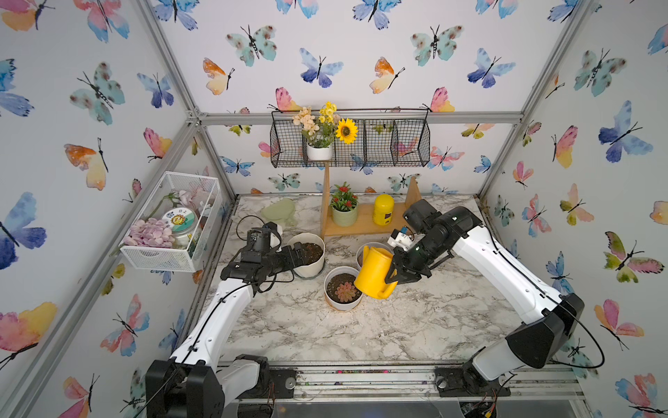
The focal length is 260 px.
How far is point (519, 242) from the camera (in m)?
1.039
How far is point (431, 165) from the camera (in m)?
1.156
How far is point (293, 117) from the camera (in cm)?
86.6
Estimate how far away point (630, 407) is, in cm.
60.9
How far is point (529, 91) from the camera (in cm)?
89.8
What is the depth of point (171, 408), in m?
0.406
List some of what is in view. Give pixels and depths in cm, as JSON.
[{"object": "white pot artificial flowers", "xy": [319, 134], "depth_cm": 95.7}, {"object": "aluminium base rail", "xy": [315, 380], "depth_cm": 76.7}, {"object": "pink stones bag", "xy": [151, 232], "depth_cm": 60.6}, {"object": "yellow plastic bottle", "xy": [384, 204], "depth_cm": 96.0}, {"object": "round green labelled tin", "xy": [179, 220], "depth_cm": 66.6}, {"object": "green pot red flowers", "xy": [344, 203], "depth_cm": 93.8}]
